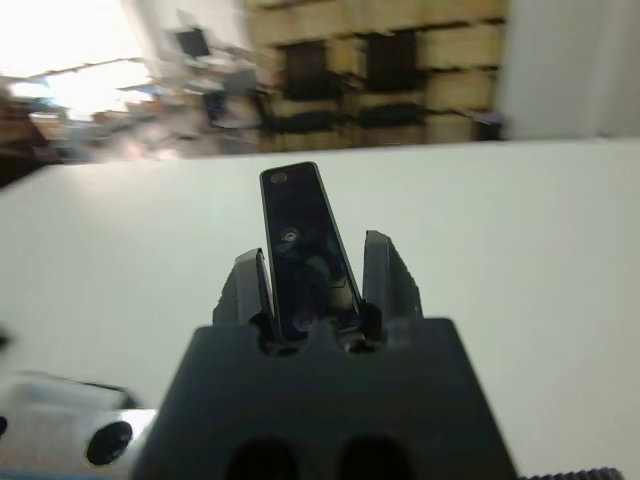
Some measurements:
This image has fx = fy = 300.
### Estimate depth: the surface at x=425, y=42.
It's 2.20 m away.

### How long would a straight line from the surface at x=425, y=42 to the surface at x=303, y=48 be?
I'd say 0.94 m.

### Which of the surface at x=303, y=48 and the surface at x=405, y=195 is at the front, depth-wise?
The surface at x=405, y=195 is nearer the lens.

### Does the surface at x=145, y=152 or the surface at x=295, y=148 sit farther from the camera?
My answer is the surface at x=145, y=152.

